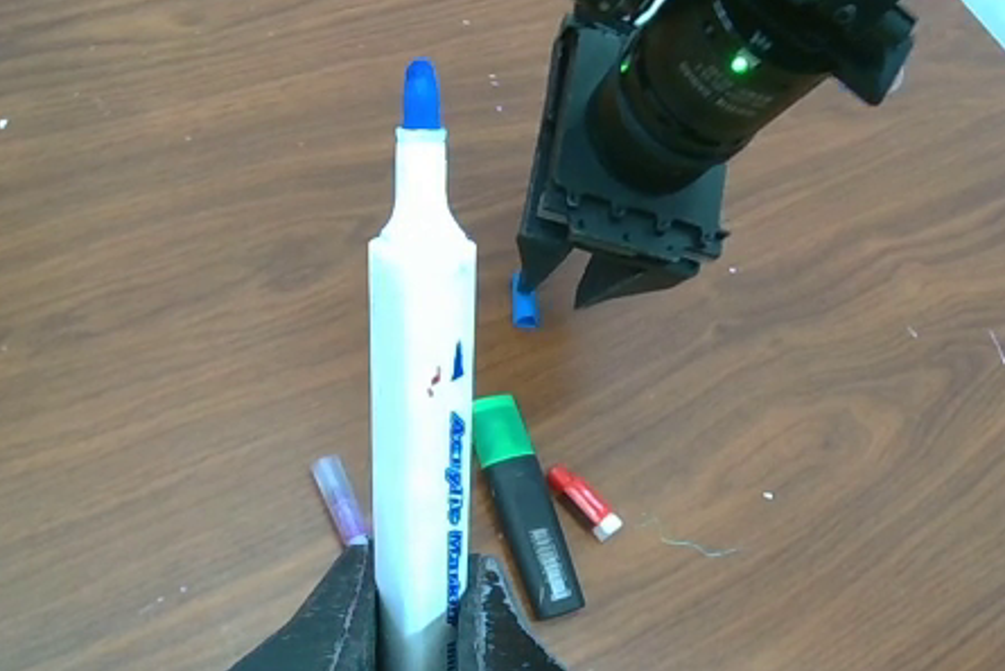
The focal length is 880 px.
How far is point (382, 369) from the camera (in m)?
0.10
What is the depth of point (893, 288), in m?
0.54
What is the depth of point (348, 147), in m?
0.48
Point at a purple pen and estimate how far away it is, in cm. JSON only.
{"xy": [330, 475], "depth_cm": 38.7}
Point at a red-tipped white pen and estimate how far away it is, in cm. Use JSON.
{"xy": [565, 484], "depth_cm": 41.1}
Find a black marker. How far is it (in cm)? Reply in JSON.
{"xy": [500, 439], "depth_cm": 40.5}
